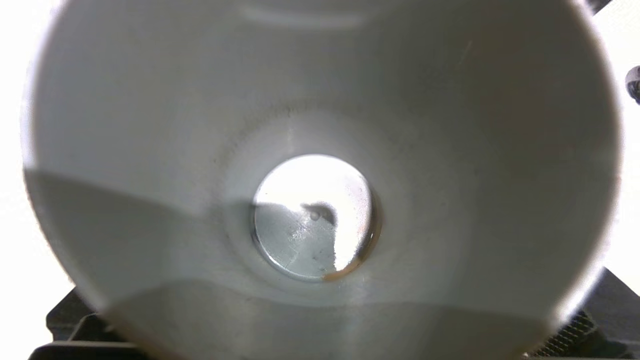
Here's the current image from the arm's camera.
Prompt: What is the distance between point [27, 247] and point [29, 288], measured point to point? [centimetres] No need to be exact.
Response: That's roughly 2 cm.

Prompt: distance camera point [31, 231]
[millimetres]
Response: Roughly 143 mm.

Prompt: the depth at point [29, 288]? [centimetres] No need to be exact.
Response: I'd estimate 14 cm.

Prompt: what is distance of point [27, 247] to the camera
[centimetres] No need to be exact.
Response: Looks like 14 cm.

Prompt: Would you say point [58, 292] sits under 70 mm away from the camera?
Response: No.

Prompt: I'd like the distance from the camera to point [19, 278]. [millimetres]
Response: Approximately 137 mm.

